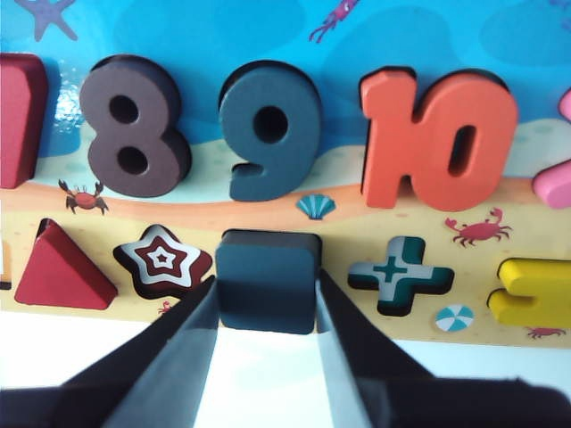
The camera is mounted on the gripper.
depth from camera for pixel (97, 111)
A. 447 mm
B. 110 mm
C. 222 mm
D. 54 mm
B

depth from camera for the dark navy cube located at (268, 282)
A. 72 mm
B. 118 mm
B

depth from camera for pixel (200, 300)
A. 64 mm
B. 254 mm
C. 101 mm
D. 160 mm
C

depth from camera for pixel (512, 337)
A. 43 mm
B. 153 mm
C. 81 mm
B

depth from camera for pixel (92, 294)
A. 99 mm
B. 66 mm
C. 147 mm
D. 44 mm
C

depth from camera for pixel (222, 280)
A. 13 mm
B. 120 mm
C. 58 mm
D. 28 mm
B

